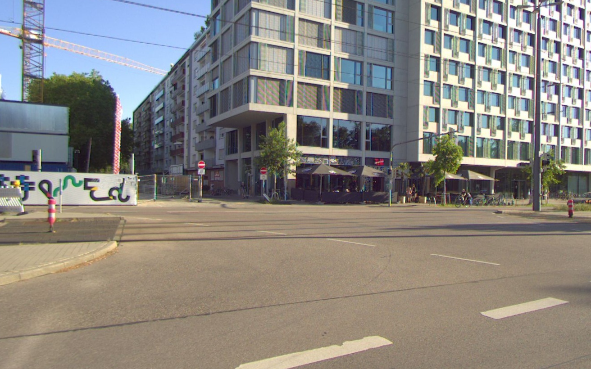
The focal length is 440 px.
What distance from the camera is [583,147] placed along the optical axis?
213 ft

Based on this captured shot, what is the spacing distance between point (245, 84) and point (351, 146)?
1291cm

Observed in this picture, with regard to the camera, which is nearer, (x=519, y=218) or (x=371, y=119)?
(x=519, y=218)

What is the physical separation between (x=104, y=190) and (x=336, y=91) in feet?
84.3

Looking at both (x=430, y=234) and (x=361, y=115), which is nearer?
(x=430, y=234)

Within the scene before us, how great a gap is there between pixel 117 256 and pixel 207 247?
178 centimetres

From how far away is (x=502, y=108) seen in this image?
183 ft

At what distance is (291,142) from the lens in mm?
39537

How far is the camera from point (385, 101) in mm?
49519

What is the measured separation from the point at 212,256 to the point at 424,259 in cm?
381

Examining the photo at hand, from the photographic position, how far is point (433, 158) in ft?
140

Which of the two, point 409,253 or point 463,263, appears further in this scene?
point 409,253

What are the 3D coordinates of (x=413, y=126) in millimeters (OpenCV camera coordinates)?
(13319, -6267, 49251)

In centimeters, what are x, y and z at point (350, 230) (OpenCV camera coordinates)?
(157, 125, 1259)

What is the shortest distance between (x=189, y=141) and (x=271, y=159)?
146ft

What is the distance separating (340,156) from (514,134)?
85.3ft

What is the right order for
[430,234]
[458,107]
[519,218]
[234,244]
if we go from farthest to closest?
[458,107] > [519,218] > [430,234] > [234,244]

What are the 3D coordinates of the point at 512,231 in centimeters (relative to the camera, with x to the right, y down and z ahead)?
(631, 132, 1262)

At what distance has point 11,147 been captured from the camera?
4445 centimetres

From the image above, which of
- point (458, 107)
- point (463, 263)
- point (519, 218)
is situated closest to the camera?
point (463, 263)

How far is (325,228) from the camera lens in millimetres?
12691

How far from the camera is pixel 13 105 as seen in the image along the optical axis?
44486 millimetres

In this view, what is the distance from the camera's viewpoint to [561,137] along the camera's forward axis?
203ft
